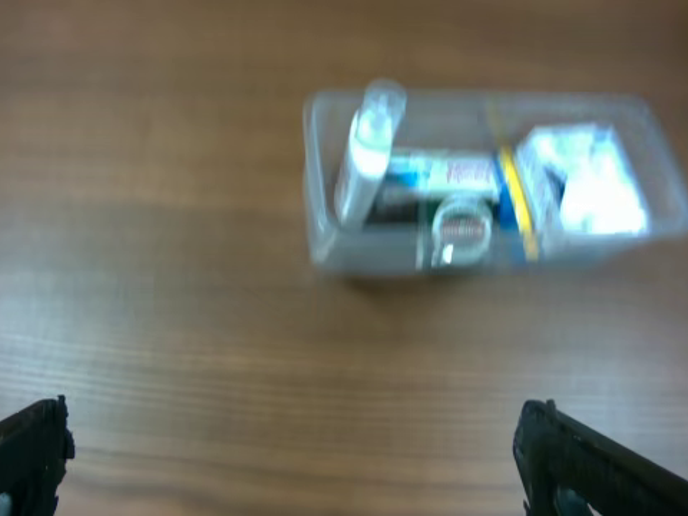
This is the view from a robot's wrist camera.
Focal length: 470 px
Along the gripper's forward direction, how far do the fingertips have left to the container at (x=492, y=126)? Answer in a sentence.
The forward distance from the fingertips along the gripper's axis to the container at (x=492, y=126) is 363 millimeters.

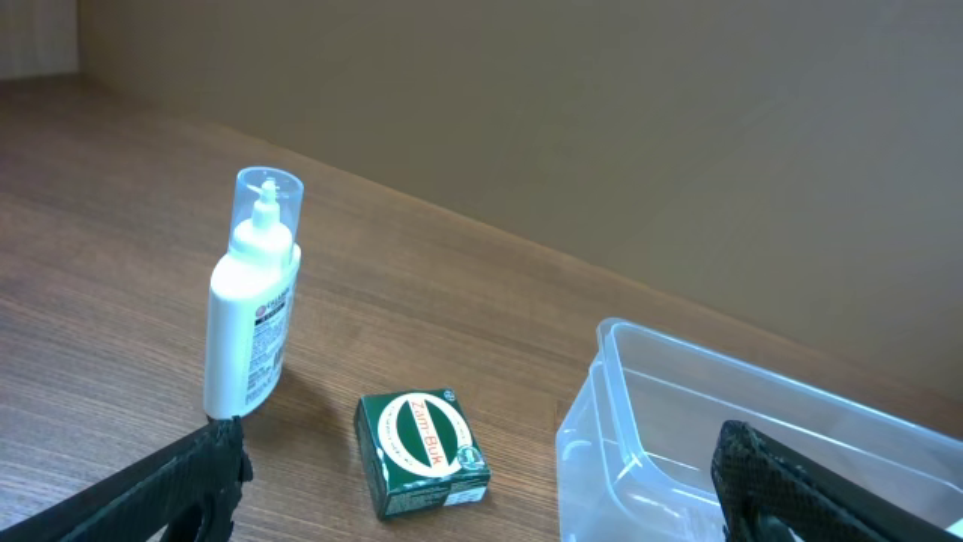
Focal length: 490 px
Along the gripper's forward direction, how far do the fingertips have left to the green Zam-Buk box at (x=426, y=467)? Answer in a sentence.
The forward distance from the fingertips along the gripper's axis to the green Zam-Buk box at (x=426, y=467) is 116 millimeters.

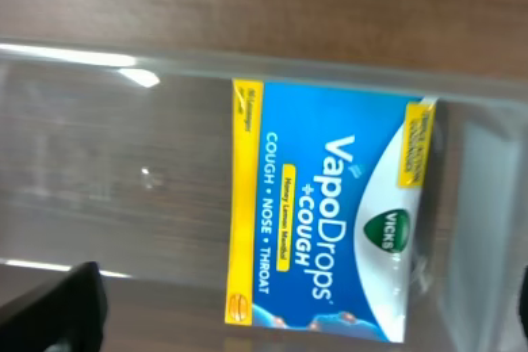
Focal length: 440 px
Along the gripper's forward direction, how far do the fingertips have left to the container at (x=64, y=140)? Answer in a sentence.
The forward distance from the fingertips along the gripper's axis to the container at (x=64, y=140) is 126 millimeters.

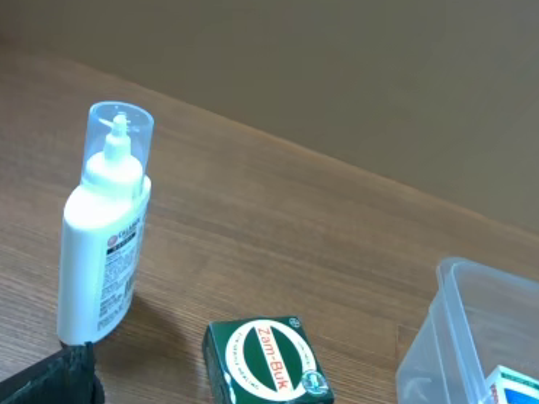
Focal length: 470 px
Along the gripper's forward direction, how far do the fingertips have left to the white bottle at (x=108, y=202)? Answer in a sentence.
The forward distance from the fingertips along the gripper's axis to the white bottle at (x=108, y=202) is 136 millimeters.

